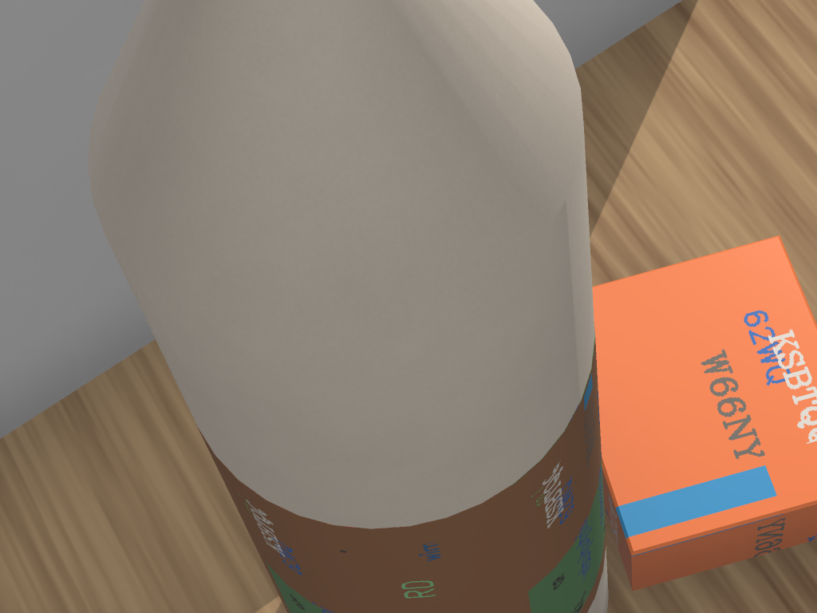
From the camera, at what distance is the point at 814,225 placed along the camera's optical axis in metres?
0.577

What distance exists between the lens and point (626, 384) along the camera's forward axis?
52.6cm

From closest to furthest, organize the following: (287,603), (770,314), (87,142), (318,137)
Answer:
(318,137), (287,603), (87,142), (770,314)

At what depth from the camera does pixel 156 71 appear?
297 millimetres

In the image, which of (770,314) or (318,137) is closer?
(318,137)

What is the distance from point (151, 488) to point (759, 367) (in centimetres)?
18.1

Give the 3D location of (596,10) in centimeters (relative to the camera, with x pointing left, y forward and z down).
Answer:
(-6.0, 59.7, -9.4)

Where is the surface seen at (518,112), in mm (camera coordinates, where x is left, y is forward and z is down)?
(-18, 307, -32)

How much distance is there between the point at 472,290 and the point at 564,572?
0.149m

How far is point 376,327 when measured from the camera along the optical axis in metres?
0.307

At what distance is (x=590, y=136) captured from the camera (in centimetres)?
60.2

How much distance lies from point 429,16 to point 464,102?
16 mm

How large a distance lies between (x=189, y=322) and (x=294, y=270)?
0.025 metres

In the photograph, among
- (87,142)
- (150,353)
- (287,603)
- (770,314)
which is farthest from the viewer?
(150,353)

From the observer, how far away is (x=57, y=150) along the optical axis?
49.1cm

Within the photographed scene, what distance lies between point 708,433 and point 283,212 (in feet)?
0.815

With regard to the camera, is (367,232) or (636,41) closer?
(367,232)

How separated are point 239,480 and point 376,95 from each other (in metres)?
0.122

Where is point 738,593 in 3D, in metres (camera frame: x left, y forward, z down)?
(-0.092, 0.523, 0.080)

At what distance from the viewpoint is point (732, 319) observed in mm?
533

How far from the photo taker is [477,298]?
1.018 feet

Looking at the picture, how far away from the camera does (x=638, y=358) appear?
53.0 cm
